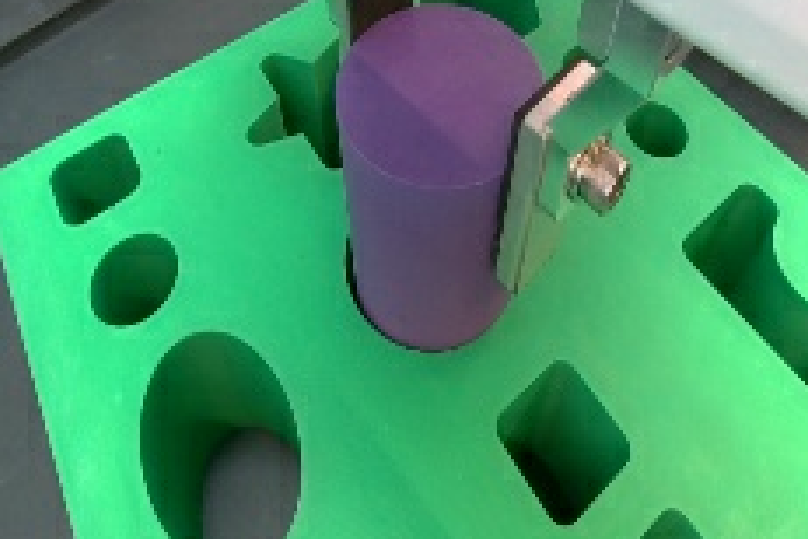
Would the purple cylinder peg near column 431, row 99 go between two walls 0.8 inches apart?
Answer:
No.
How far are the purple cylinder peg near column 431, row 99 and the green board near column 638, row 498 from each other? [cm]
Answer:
9.0 centimeters.
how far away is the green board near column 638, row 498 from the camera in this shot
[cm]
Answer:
13.6 centimeters.
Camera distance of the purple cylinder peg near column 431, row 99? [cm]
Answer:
12.7 centimeters.
